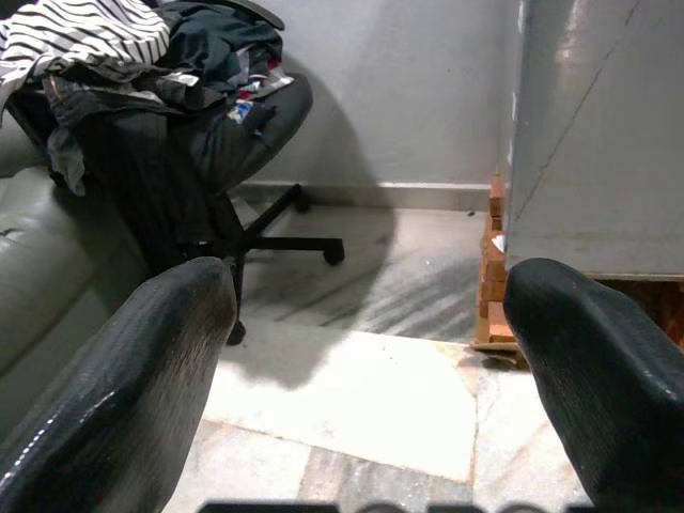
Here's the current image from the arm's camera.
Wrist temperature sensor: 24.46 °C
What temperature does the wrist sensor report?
The wrist sensor reports 24.46 °C.
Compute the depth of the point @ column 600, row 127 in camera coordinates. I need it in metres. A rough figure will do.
0.61
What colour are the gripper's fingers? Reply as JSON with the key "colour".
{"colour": "black"}
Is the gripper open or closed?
The gripper is open.
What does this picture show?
Two black gripper fingers frame a pale tiled floor, with a clothes-covered swivel chair on the left and a large grey object raised on bricks on the right.
